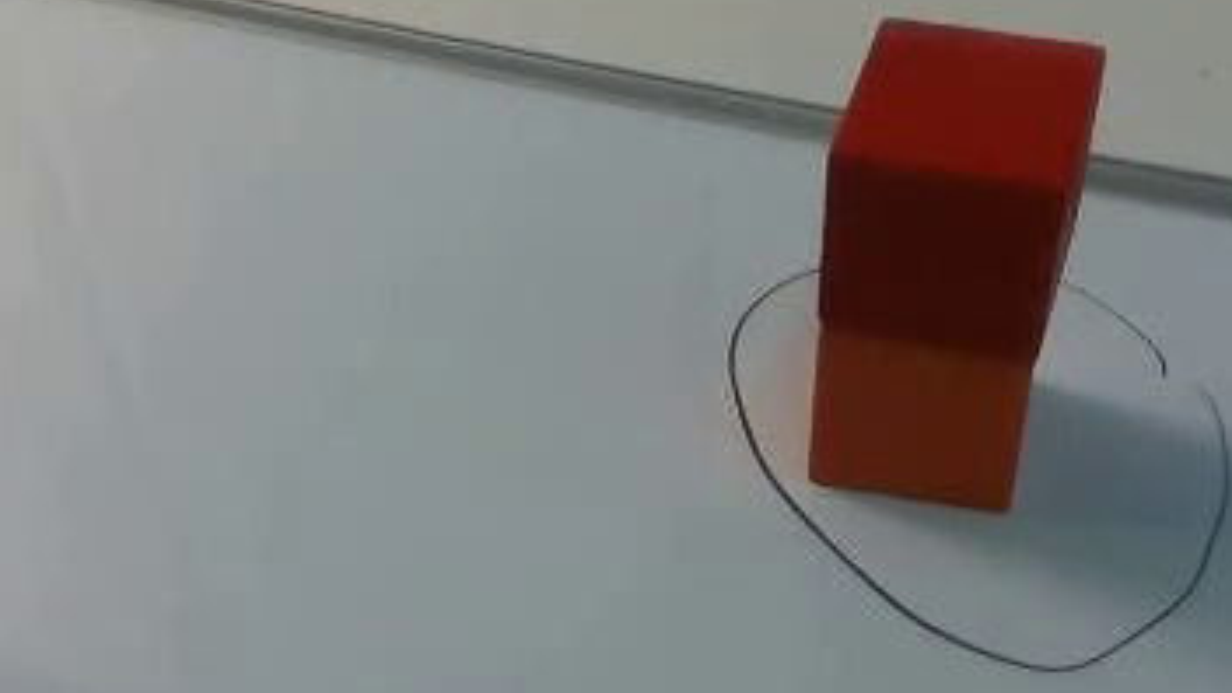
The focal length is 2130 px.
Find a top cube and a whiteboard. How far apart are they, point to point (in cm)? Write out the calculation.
Top cube: at (957, 152), depth ≈ 44.0 cm
Whiteboard: at (148, 600), depth ≈ 50.6 cm
Offset in the image plane ≈ 20.2 cm
Depth offset = 50.6 - 44.0 = 6.6 cm
Total distance = sqrt(offset in the image plane^2 + depth offset^2) = sqrt(20.2^2 + 6.6^2) = 21.3 cm
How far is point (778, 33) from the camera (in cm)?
65.3
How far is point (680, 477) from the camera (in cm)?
52.3
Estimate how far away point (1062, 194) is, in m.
0.434
